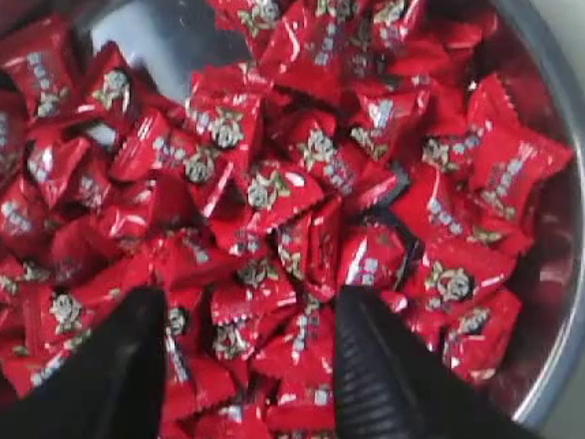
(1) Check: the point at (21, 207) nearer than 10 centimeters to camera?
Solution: no
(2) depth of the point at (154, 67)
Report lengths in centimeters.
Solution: 24.8 centimeters from the camera.
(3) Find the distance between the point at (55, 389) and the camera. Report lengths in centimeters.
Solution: It's about 8.2 centimeters away.
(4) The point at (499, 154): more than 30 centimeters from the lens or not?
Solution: no
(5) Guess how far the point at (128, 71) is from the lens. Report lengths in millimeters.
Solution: I'd say 237 millimeters.
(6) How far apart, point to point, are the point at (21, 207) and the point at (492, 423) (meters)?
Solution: approx 0.205 meters
